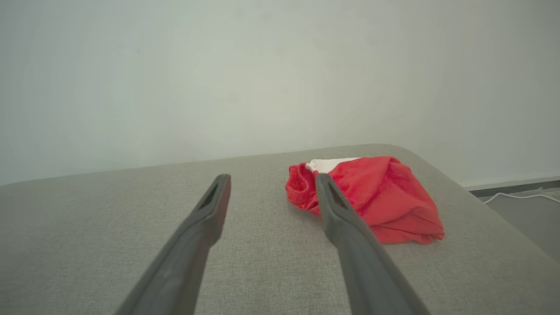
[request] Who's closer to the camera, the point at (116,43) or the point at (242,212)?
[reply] point at (242,212)
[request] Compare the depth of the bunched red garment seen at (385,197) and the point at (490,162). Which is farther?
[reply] point at (490,162)
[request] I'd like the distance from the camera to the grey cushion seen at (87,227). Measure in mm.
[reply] 294
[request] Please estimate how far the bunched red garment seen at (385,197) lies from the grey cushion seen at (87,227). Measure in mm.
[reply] 404
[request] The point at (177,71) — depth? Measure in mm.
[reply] 528
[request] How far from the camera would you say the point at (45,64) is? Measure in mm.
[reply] 497
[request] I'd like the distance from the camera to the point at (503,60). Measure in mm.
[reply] 562
